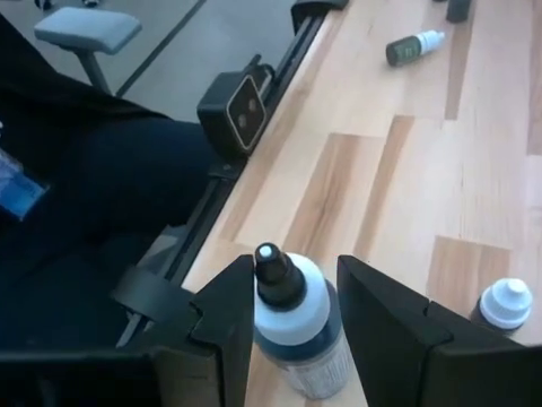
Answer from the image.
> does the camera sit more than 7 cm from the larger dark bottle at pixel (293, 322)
yes
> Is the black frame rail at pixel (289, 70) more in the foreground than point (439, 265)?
no
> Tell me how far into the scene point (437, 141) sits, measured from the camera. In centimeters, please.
I'd say 26.1 cm.
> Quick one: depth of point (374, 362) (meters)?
Around 0.080 m.
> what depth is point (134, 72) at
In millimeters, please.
Approximately 2067 mm.
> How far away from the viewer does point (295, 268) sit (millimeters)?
Depth: 110 mm.
